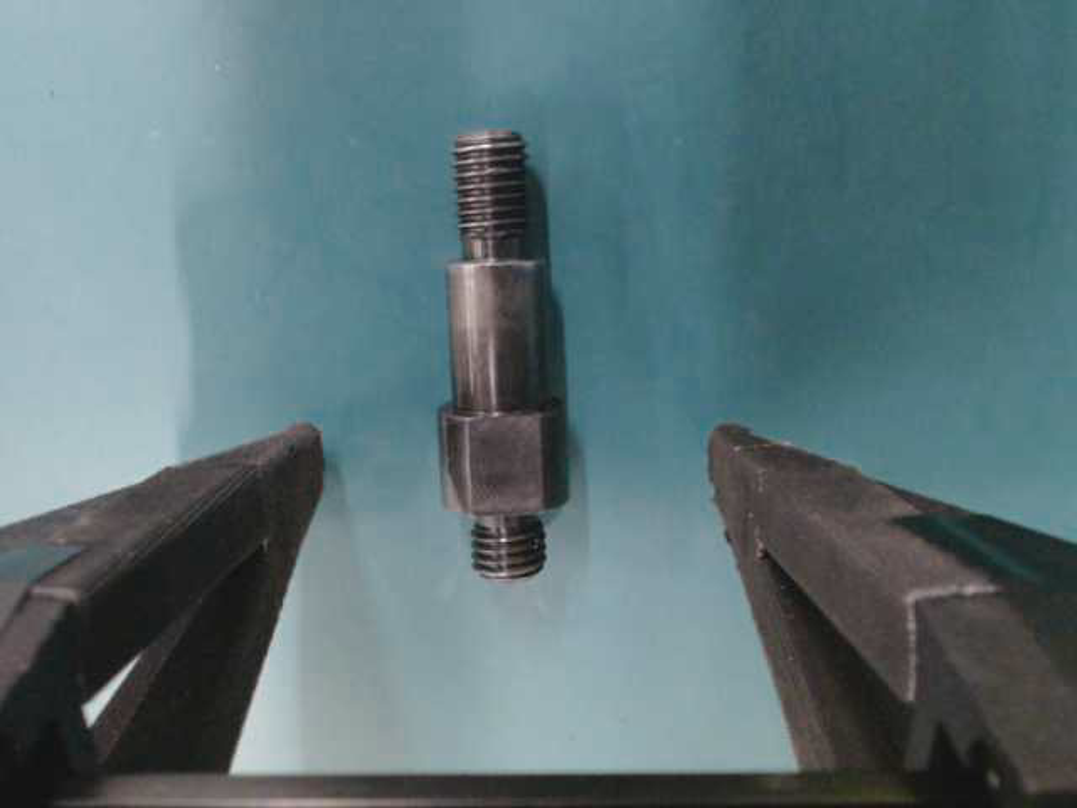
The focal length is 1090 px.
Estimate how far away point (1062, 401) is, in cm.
17.8
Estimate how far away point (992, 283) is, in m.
0.172
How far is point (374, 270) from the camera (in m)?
0.165
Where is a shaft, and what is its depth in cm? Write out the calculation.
Position in the image: (500, 356)
Endpoints: (493, 132), (507, 578)
Apparent size = sqrt((507 - 493)^2 + (578 - 132)^2) = 446 px
Real size ≈ 6.4 cm
Distance from the camera = focal length * real size / apparent size = 1090 * 6.4 / 446 = 15.6 cm
